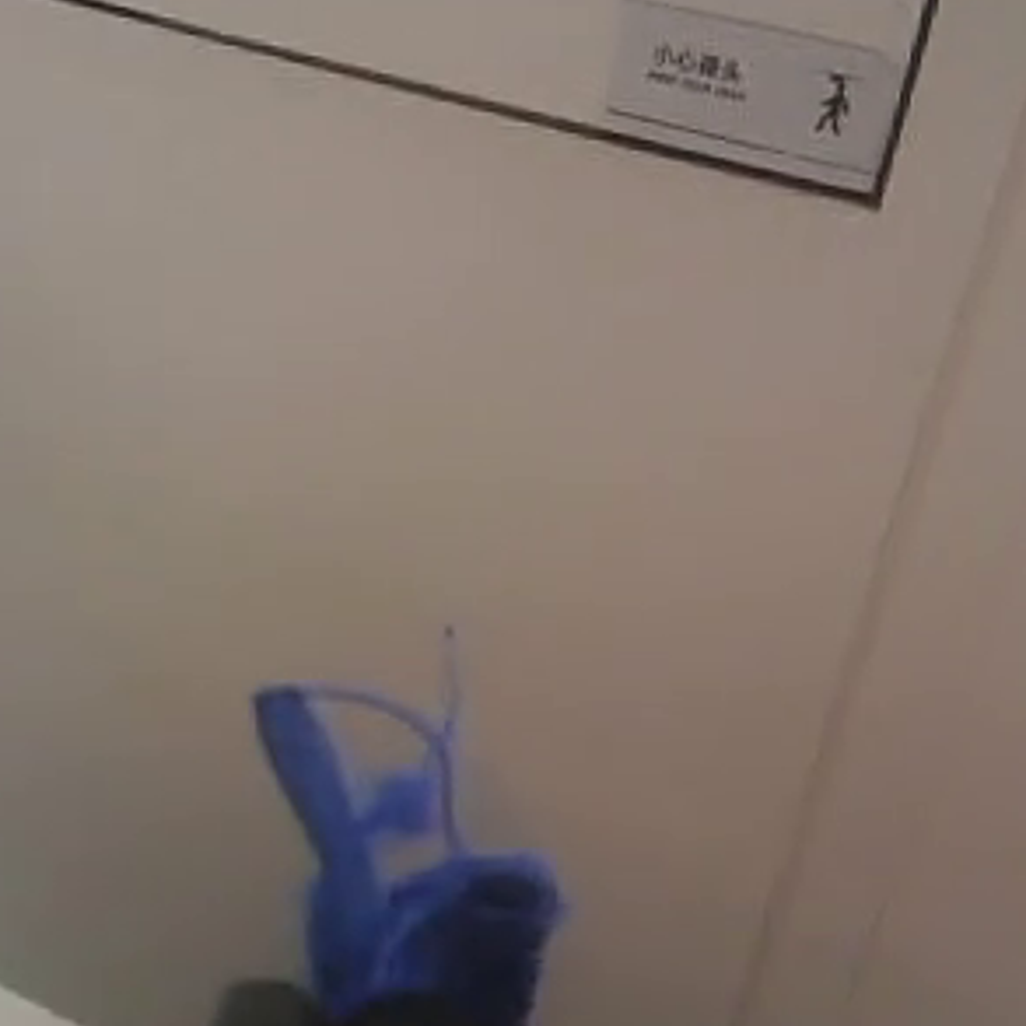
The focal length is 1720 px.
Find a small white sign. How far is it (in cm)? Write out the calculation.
Location: (747, 92)
Edges: (614, 66), (892, 125)
Apparent size = sqrt((892 - 614)^2 + (125 - 66)^2) = 284 px
Real size: about 14.9 cm
Distance = focal length * real size / apparent size = 1720 * 14.9 / 284 = 90.2 cm
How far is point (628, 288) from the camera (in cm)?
97.2
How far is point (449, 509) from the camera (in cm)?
109.3
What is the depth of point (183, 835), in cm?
133.7
